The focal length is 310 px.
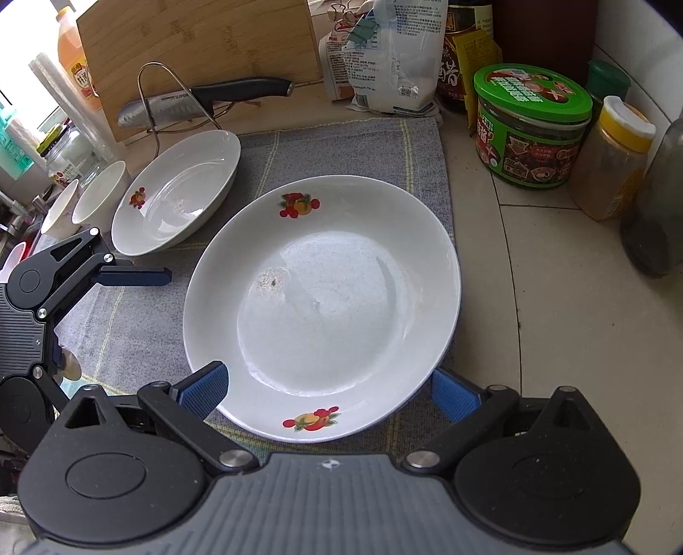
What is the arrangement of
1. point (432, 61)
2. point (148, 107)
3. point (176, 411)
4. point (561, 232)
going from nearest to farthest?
1. point (176, 411)
2. point (561, 232)
3. point (432, 61)
4. point (148, 107)

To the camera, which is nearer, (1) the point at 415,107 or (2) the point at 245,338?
(2) the point at 245,338

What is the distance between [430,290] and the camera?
165 millimetres

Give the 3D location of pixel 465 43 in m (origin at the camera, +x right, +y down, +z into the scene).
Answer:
(0.115, -0.212, 0.188)

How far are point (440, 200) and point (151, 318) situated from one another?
0.899 feet

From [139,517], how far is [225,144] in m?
0.356

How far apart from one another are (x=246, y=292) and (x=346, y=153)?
0.167m

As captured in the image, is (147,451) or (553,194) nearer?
(147,451)

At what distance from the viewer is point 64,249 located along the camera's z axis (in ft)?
0.538

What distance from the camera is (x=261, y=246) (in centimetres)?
23.7

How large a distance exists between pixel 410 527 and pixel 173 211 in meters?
0.361

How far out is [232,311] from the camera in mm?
223

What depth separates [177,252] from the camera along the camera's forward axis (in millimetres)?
292

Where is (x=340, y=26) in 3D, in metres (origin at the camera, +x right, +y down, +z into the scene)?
(0.012, -0.310, 0.272)

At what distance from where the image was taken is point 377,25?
220mm

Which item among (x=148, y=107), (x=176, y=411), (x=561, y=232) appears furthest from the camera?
(x=148, y=107)

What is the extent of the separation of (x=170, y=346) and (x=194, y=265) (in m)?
0.079

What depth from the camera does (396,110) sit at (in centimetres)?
28.5

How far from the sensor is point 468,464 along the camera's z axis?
0.164ft

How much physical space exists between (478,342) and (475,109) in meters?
0.212

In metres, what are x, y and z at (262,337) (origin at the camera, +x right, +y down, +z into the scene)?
(-0.045, 0.030, 0.206)

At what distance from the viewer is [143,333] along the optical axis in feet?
0.847

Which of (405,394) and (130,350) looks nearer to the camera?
(405,394)
